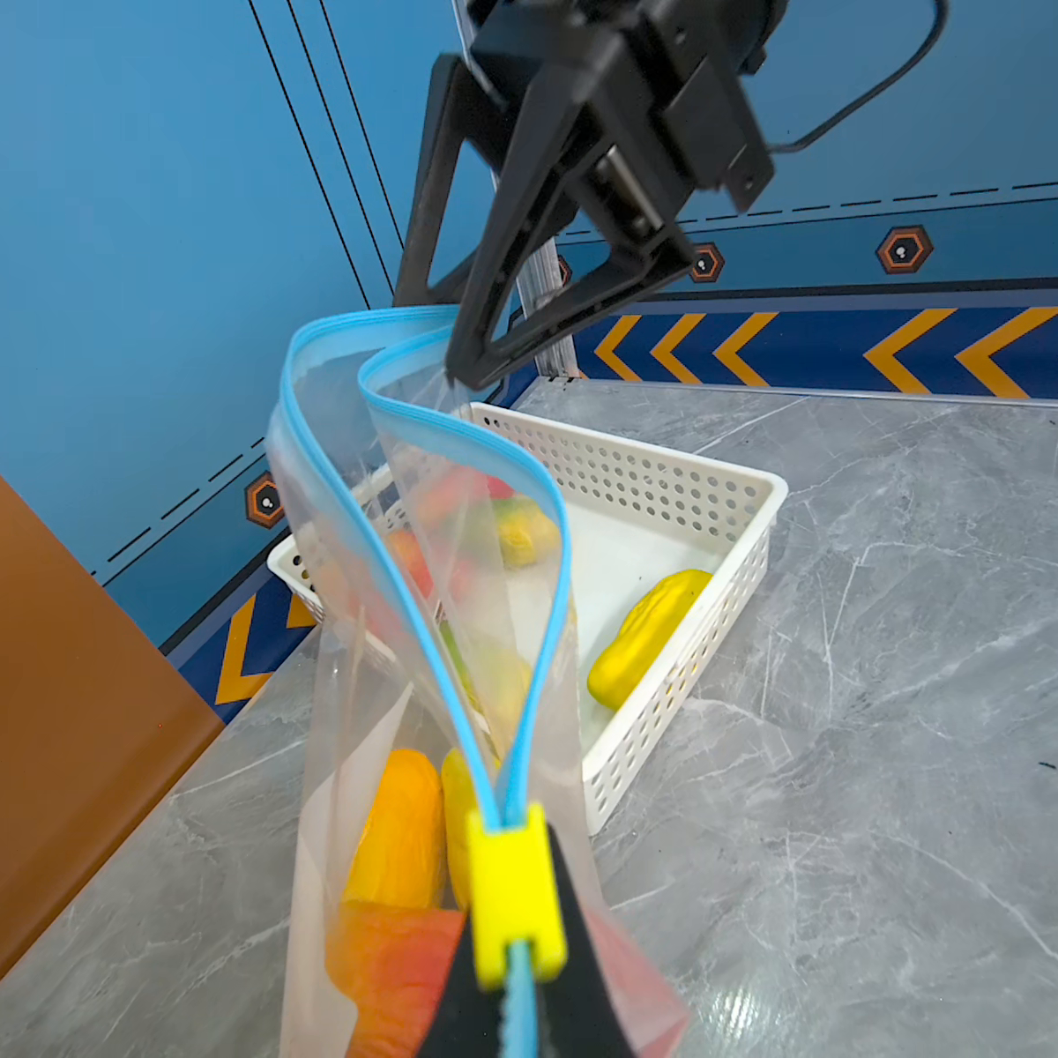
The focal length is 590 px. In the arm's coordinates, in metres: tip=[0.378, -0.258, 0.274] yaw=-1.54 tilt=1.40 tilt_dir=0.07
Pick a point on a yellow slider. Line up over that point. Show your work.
Yellow slider: at (516, 901)
Where the gripper would land: (528, 854)
Offset right in the picture: about 0.003 m
Offset up in the picture: about -0.013 m
Picture right, in the arm's axes = (cos(yaw), sin(yaw)) = (cos(-1.54), sin(-1.54)) = (0.031, -1.000)
Picture up, in the arm's axes = (-sin(yaw), cos(yaw)) = (1.000, 0.031)
Move = offset right * picture right + offset up * picture up = 0.003 * (0.031, -1.000) + (-0.013) * (1.000, 0.031) = (-0.013, -0.003) m
Goal = tip + move = (0.378, -0.258) + (-0.013, -0.003) = (0.365, -0.261) m
Distance to move = sqrt((-0.013)^2 + (-0.003)^2) = 0.013 m
Lined up before moving (within 0.02 m)? 0.013 < 0.02, so yes
